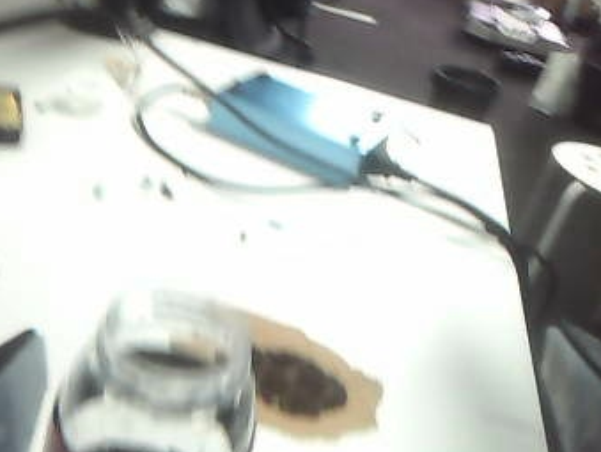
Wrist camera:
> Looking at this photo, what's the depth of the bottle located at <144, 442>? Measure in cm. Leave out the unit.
23.7
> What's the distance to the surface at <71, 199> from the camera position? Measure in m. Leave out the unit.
0.536
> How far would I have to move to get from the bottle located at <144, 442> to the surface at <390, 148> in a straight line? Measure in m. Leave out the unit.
0.572
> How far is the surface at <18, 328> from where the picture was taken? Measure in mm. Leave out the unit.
425
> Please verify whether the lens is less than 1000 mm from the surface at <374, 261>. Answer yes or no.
Yes.
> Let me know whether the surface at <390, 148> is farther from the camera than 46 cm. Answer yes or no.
Yes.
